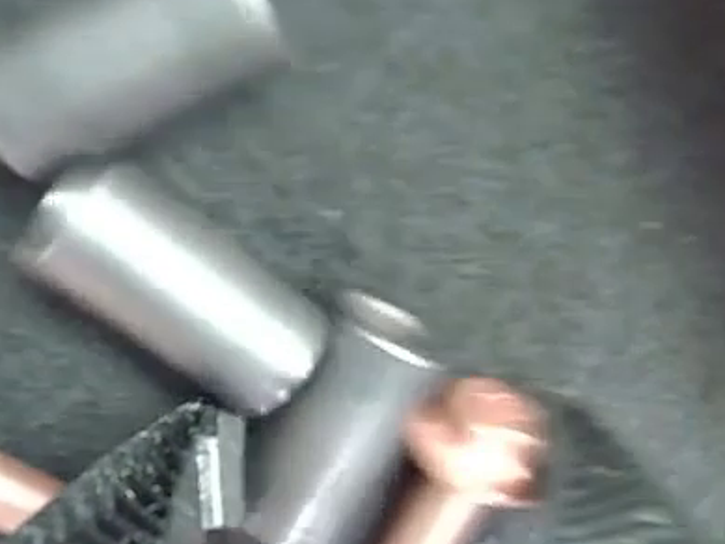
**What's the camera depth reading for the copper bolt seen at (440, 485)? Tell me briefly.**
The copper bolt seen at (440, 485) sits 4.7 inches from the camera.

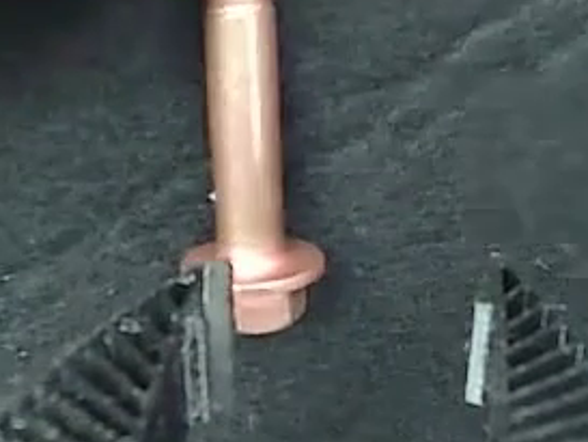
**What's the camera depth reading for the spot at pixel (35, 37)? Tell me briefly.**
The spot at pixel (35, 37) sits 6.1 inches from the camera.

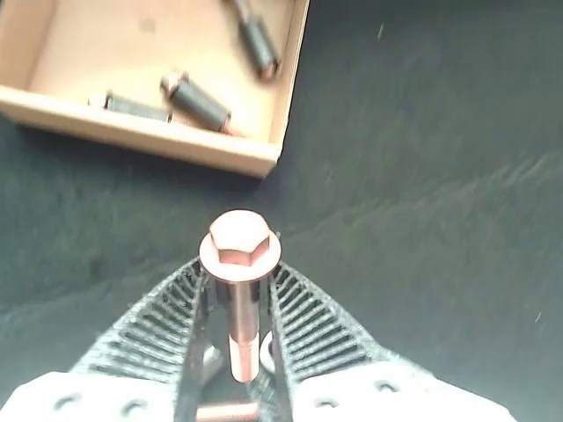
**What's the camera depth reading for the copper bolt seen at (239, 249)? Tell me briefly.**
The copper bolt seen at (239, 249) sits 4.5 inches from the camera.

